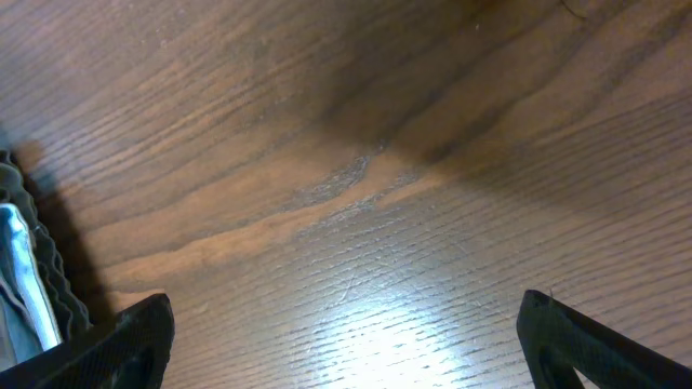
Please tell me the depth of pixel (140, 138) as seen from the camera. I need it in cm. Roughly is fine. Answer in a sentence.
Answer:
I'd estimate 21 cm.
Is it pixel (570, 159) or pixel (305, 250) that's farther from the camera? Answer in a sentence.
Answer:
Pixel (305, 250) is the more distant one.
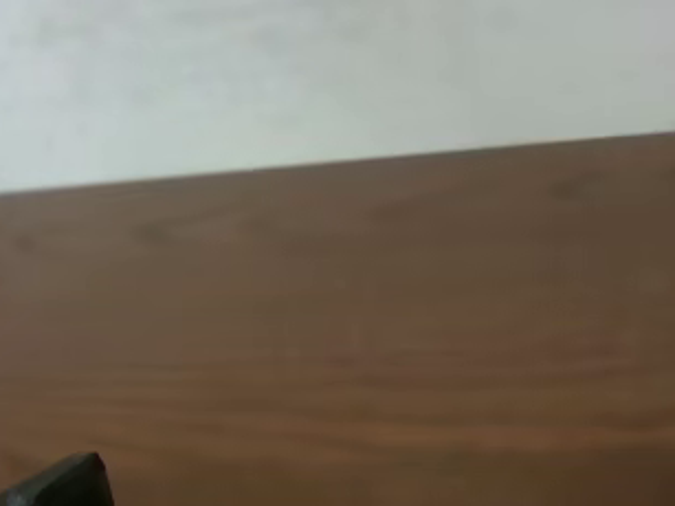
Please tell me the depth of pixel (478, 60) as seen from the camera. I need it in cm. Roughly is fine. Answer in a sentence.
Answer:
I'd estimate 54 cm.
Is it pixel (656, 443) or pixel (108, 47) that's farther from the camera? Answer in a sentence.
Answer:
Pixel (108, 47) is the more distant one.
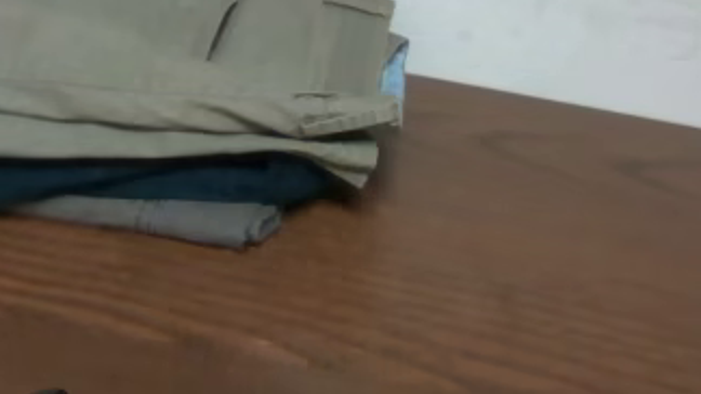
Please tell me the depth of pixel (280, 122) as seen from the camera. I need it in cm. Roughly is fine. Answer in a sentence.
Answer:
I'd estimate 36 cm.
